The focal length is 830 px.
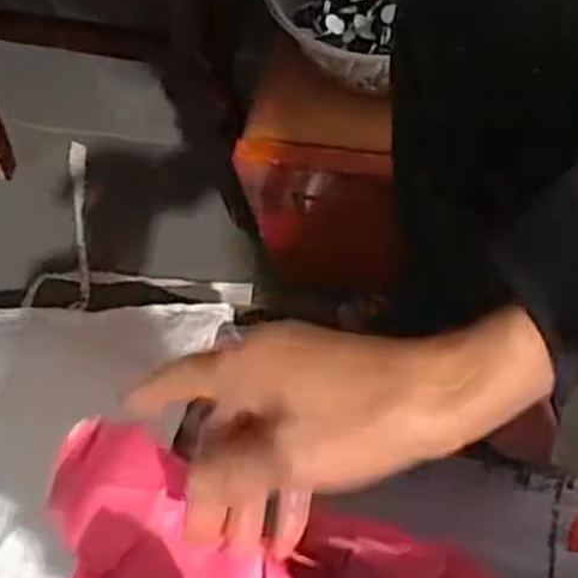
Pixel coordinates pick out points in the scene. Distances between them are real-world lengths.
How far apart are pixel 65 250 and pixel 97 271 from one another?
7.9 centimetres

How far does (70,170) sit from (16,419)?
0.393 metres

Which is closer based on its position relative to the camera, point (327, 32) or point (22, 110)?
point (327, 32)

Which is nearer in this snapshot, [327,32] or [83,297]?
[327,32]

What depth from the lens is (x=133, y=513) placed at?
1.499ft

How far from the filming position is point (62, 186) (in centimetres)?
110.1

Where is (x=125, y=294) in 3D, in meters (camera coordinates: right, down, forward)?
(-0.181, 0.002, 0.971)

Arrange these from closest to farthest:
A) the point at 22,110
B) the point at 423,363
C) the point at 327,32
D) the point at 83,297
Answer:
the point at 423,363, the point at 327,32, the point at 83,297, the point at 22,110

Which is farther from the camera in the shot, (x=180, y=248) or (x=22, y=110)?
(x=22, y=110)

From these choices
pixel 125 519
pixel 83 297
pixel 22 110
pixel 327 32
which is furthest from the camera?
pixel 22 110

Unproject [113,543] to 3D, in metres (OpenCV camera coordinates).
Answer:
(-0.084, 0.122, 0.437)

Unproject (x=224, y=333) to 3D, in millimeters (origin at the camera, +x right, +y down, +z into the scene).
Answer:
(-63, 42, 874)

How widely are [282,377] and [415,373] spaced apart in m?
0.056

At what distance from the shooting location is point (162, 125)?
1233mm

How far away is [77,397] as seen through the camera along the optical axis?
2.674 ft

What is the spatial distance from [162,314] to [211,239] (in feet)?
0.596

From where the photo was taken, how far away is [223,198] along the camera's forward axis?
1063mm

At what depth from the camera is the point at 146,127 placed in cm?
123.8

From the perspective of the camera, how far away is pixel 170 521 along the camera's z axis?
46.2cm

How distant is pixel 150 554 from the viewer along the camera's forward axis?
442 millimetres

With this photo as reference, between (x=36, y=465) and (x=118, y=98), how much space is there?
24.21 inches

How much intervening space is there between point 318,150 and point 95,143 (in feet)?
1.452

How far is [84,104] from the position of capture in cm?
120.6
